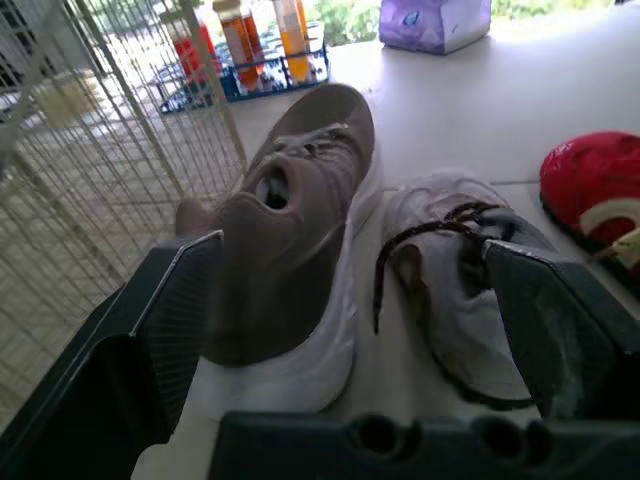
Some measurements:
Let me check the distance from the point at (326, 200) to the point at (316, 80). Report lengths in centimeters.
41.0cm
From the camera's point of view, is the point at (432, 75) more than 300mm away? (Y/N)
Y
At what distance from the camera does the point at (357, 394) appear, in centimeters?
17.4cm
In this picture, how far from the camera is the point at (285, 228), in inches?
5.0in
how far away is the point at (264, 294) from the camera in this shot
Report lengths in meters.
0.126m
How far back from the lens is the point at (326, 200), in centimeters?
14.9cm
